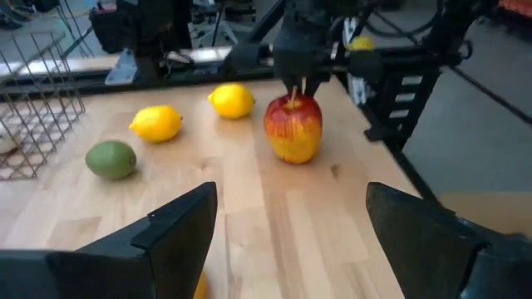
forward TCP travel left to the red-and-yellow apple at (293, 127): 21 centimetres
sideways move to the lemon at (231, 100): 7 centimetres left
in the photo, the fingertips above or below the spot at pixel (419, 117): below
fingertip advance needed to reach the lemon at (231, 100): 32 centimetres
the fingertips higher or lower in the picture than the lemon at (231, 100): lower
